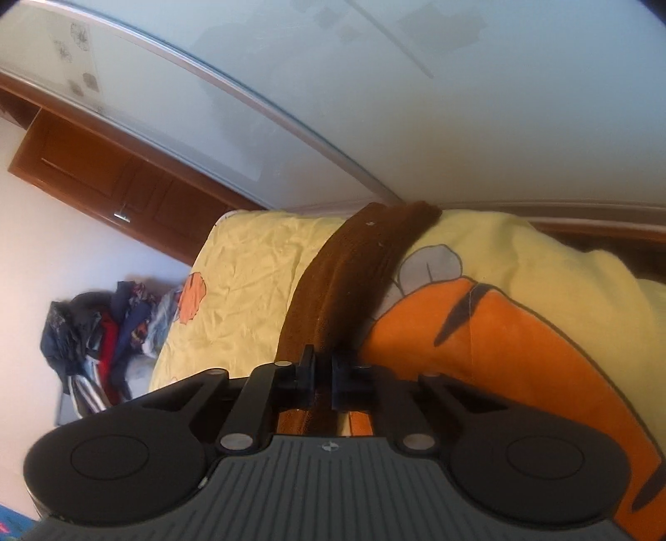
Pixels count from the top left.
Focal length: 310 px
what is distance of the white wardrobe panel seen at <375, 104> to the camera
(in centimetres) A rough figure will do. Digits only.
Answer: 40
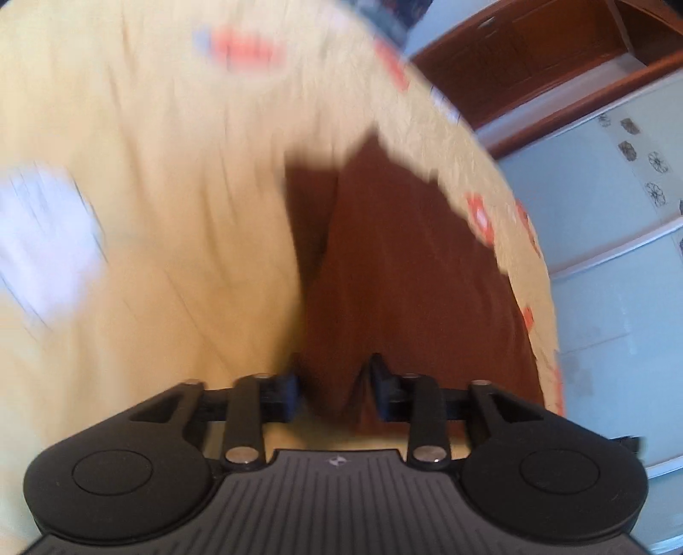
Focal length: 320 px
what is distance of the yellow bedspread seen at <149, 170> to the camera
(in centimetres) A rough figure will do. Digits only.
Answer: 14
